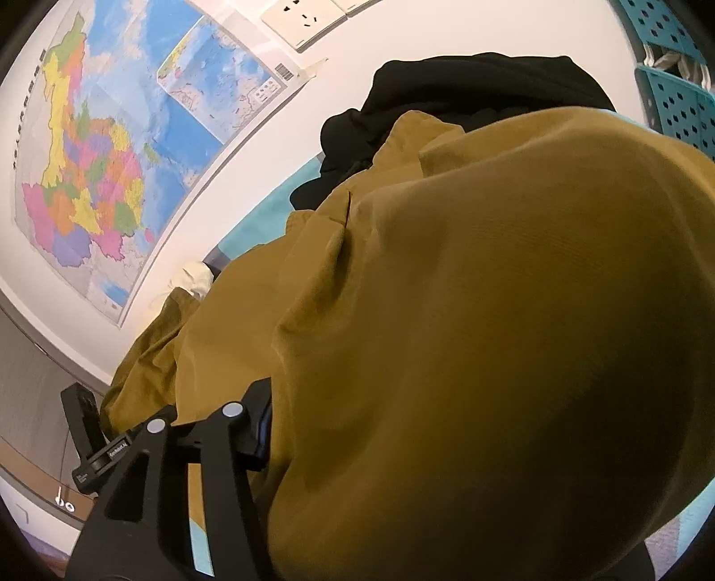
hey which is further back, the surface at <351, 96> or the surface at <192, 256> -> the surface at <192, 256>
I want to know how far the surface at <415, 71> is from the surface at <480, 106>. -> 65 mm
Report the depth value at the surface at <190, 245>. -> 440 mm
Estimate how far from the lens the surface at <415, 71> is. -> 177 mm
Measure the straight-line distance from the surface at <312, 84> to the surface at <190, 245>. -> 357 mm
